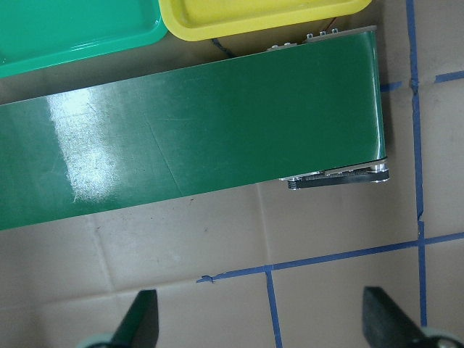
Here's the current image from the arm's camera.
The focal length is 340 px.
Relative to the jaws and in their own frame, the green tray seen at [44, 32] is 10 inches left, 8 inches up and 12 inches forward.
The gap from the gripper tips to the yellow tray seen at [192, 19] is around 15 inches.
